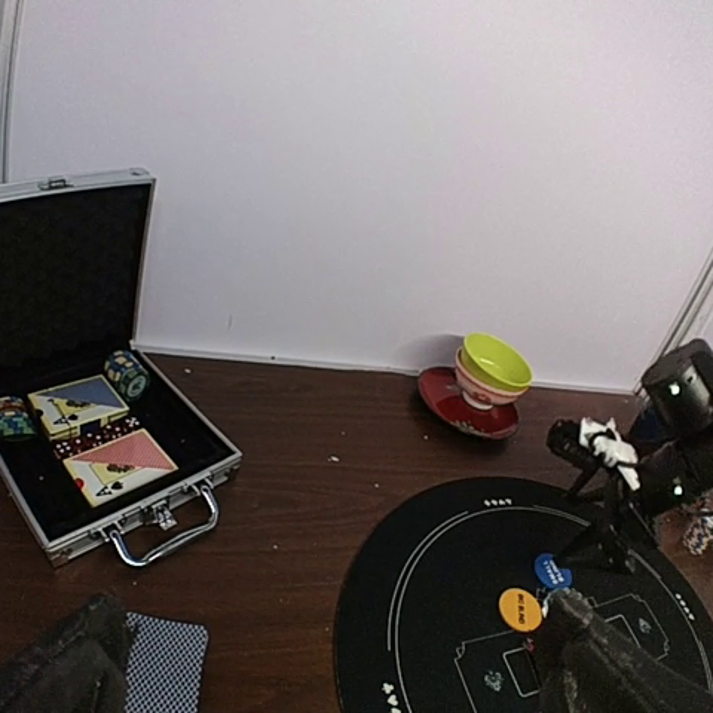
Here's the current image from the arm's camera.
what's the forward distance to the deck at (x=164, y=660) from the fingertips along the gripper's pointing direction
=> 12.6 centimetres
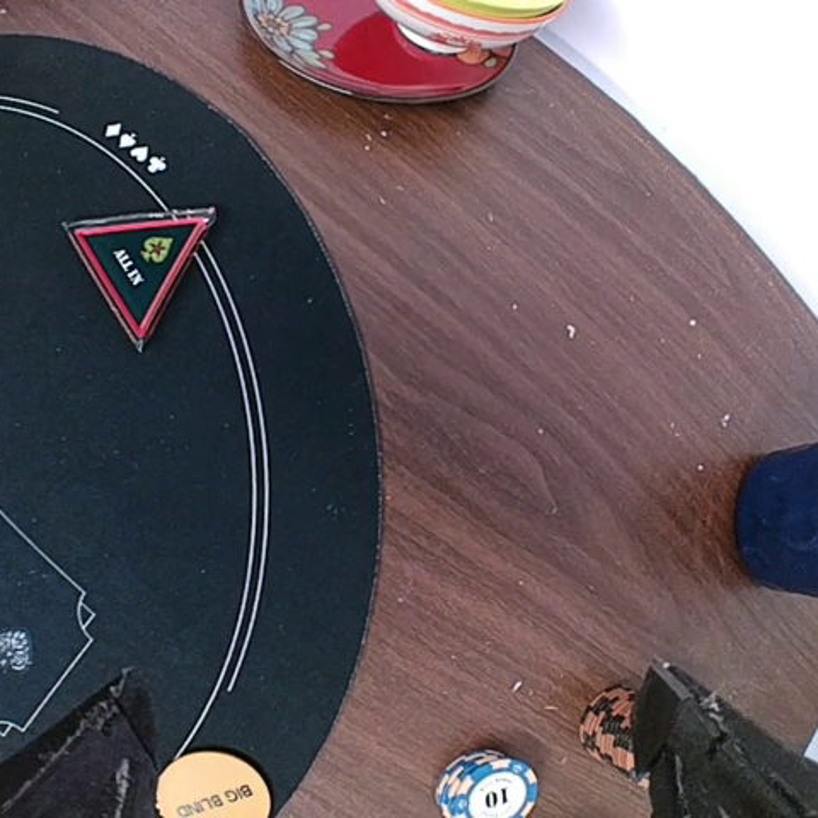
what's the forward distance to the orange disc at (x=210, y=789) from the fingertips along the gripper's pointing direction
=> 5.3 centimetres
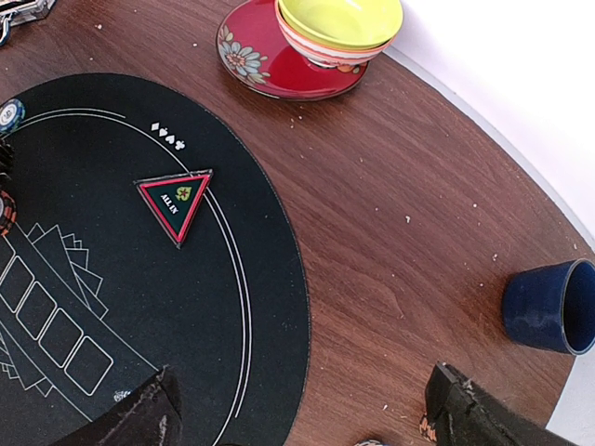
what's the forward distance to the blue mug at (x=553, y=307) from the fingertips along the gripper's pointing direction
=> 9.3 centimetres
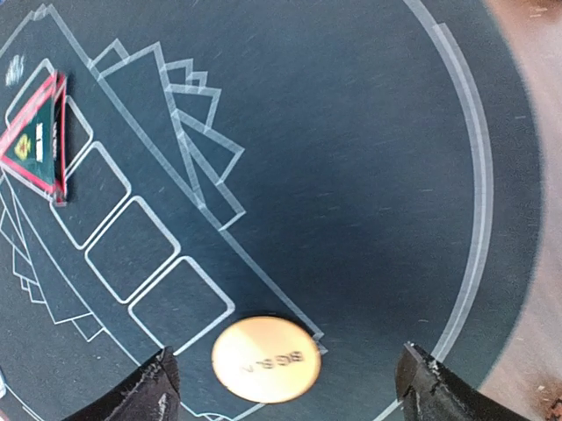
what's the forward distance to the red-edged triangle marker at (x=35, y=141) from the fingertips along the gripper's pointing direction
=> 5.8 centimetres
